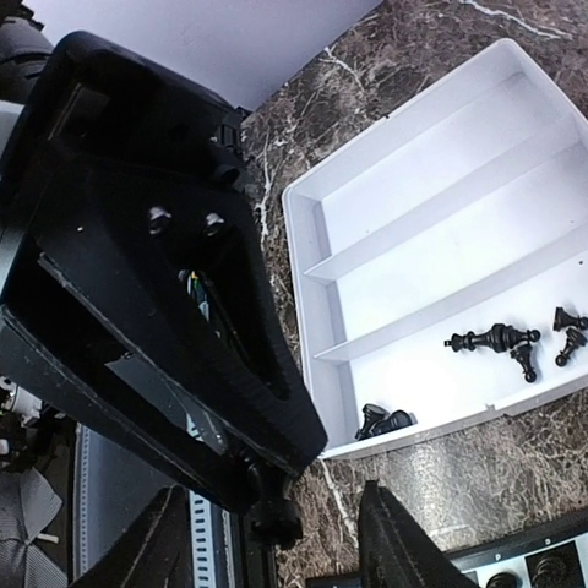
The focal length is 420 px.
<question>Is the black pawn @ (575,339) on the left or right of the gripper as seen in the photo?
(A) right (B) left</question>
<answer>A</answer>
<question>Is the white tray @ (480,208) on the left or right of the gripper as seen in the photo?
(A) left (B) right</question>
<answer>B</answer>
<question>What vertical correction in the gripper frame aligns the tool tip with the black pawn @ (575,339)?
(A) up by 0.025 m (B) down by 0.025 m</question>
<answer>B</answer>
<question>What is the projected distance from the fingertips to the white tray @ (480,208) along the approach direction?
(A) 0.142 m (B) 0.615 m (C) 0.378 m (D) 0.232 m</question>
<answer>D</answer>
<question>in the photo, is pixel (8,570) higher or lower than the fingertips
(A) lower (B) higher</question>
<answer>A</answer>
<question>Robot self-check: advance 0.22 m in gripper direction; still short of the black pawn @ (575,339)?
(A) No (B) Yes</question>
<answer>A</answer>
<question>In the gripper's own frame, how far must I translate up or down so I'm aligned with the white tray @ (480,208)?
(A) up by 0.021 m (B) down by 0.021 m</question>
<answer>A</answer>
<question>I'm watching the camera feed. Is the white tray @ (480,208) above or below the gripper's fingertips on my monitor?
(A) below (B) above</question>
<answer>B</answer>
